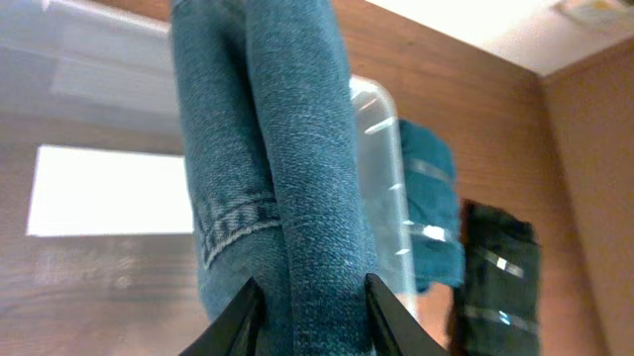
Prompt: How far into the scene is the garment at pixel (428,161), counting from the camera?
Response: Approximately 36.8 centimetres

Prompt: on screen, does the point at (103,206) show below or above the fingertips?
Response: Above

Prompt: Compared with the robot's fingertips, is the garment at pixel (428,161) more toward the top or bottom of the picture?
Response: Top

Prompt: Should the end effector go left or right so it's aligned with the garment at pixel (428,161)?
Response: Right

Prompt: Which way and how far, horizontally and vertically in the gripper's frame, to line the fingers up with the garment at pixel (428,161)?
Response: Right 12.5 centimetres; down 7.2 centimetres

